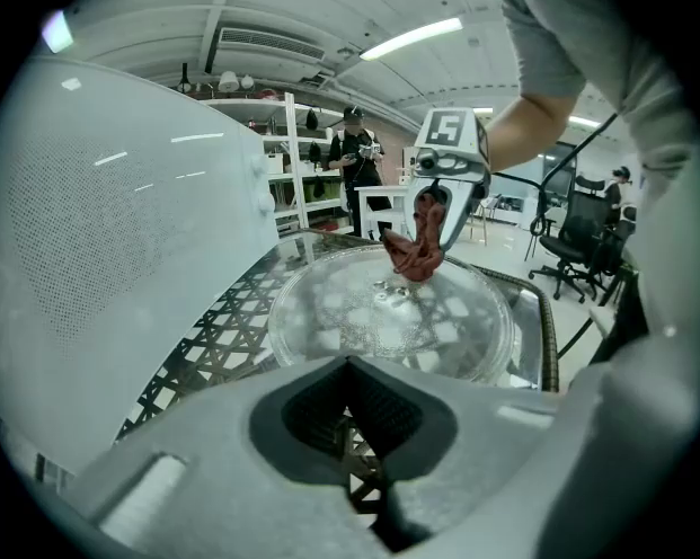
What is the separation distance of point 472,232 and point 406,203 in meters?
3.402

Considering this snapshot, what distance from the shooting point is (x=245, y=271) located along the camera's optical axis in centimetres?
24.0

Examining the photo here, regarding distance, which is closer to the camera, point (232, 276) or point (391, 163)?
point (232, 276)

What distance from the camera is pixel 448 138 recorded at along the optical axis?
160 millimetres

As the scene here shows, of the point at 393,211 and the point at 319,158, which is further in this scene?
the point at 319,158

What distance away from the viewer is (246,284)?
0.264 m

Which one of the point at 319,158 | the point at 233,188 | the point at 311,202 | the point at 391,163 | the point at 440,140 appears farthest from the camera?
the point at 391,163

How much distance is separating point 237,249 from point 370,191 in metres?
1.175

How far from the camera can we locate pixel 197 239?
144 millimetres

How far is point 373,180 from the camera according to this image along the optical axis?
158.6 cm

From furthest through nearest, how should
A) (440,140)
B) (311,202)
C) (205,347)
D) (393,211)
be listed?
1. (311,202)
2. (393,211)
3. (440,140)
4. (205,347)

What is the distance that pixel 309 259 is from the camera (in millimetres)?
328

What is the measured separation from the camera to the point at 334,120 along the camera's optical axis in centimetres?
189.1

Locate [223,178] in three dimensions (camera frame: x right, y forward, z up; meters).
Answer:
(-0.171, 0.177, 0.137)

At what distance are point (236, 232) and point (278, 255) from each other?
15.5cm

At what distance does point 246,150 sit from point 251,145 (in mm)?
25

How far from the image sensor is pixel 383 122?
309.0 cm

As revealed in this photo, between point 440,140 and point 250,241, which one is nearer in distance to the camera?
point 440,140

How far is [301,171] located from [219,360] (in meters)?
2.152

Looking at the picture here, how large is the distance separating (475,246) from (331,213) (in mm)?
2341

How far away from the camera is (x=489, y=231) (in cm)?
284.4

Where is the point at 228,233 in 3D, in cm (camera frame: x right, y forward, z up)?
(-16.7, 19.9, 6.3)

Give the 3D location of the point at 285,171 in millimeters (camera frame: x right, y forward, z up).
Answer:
(-806, 1851, 1362)
